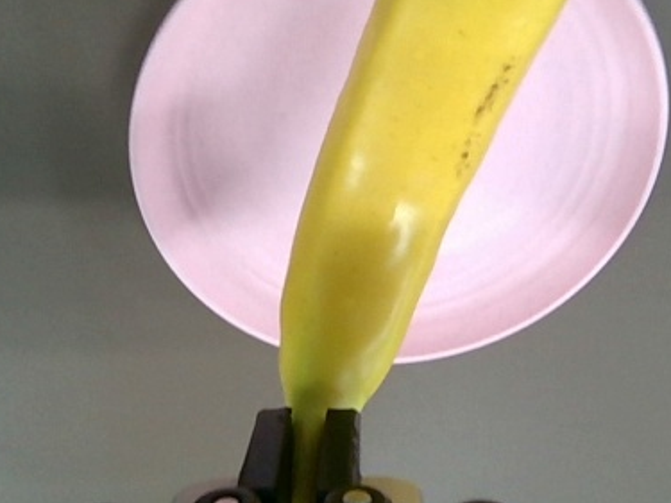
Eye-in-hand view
Q: distance between the surface at (76,296) and the long yellow banana @ (464,76), in cm?

23.8 centimetres

Okay, the surface at (174,439) versus the pale pink plate @ (215,119): which one's closer to the camera?

the pale pink plate @ (215,119)

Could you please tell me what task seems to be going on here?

Moving a banana with a gripper

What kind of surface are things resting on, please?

Things are on a plain, smooth grey surface.

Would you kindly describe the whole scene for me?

A dark gripper at the bottom edge holds the end of a yellow banana with a few dark specks on its skin. Behind the banana is a round, pale pink plate on a plain grey surface.

